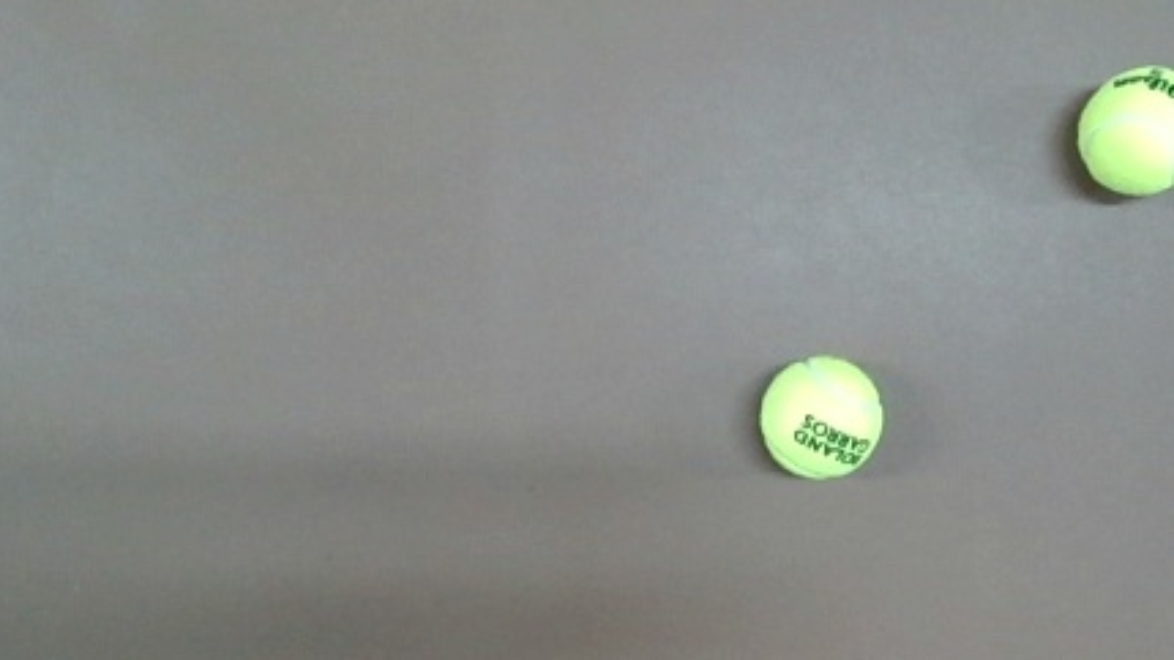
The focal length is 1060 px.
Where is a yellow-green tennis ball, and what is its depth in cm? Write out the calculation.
Position in the image: (1145, 129)
Endpoints: (1145, 66), (1145, 195)
Apparent size = 195 − 66 = 129 px
Real size ≈ 6.8 cm
Depth = focal length × real size ÷ apparent size = 1060 × 6.8 ÷ 129 = 55.9 cm
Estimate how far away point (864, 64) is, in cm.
60.2
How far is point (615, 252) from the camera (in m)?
0.615
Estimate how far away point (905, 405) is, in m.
0.630
